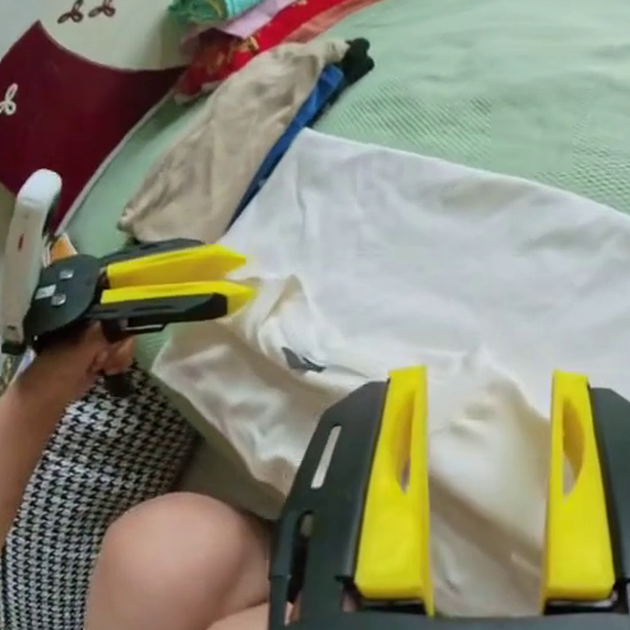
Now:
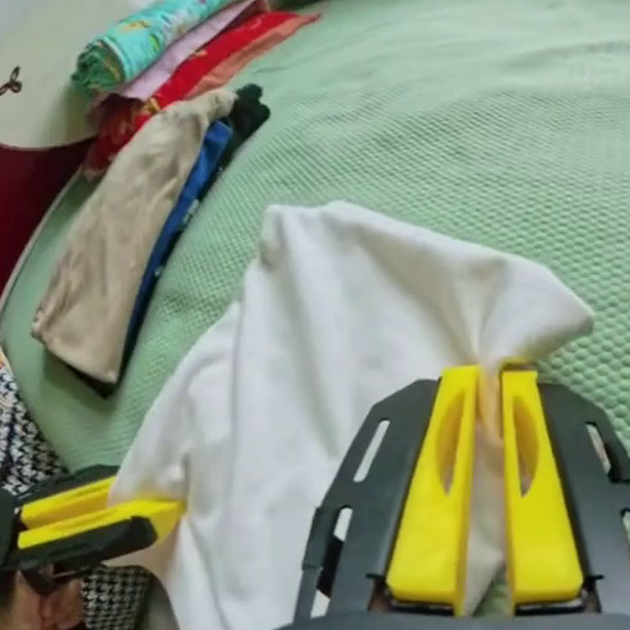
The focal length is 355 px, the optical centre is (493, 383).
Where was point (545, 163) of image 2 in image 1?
[612, 140]
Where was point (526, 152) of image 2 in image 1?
[598, 129]
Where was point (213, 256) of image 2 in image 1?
[319, 176]
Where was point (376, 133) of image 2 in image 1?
[473, 96]
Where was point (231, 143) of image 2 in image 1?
[340, 85]
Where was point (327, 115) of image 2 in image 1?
[428, 74]
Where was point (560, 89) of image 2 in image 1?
out of view
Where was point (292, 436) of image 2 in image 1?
[378, 314]
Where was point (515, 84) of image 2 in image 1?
[597, 71]
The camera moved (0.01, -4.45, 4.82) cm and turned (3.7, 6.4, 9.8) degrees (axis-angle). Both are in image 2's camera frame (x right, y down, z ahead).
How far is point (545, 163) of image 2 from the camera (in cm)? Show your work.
In image 1: (612, 140)
Lens distortion: too large to triangulate
Depth ≈ 22.7 cm
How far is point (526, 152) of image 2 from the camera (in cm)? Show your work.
In image 1: (598, 129)
Lens distortion: too large to triangulate
Depth ≈ 23.4 cm
